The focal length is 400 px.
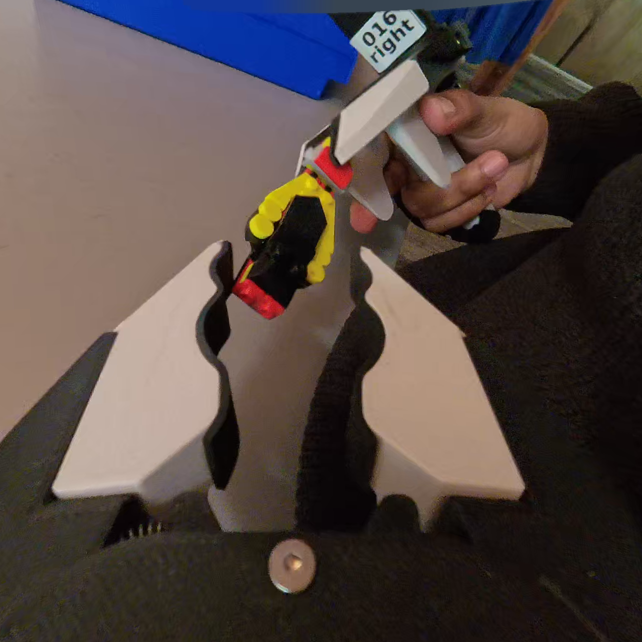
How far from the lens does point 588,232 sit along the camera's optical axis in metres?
0.209

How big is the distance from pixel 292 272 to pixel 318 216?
25 mm

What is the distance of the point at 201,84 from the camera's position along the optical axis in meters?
0.326

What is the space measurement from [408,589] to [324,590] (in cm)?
1.0

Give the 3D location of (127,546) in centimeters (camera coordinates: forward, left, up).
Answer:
(5.3, 2.5, -2.9)

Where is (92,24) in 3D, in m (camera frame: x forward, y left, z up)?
(0.317, 0.198, 0.258)

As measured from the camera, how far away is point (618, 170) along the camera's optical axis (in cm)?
21.5

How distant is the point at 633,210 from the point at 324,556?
20.0 cm

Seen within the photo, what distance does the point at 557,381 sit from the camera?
0.583 ft

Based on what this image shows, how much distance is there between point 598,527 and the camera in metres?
0.063

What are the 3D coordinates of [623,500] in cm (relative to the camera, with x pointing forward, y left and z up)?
(13.2, -9.0, -5.3)

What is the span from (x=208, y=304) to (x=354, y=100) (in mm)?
116

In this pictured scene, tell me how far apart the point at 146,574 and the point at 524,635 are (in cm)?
4.4

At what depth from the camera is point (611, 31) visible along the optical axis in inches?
128.33

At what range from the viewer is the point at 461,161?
0.251 meters

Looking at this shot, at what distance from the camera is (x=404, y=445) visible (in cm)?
7.2

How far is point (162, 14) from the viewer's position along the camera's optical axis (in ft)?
1.047
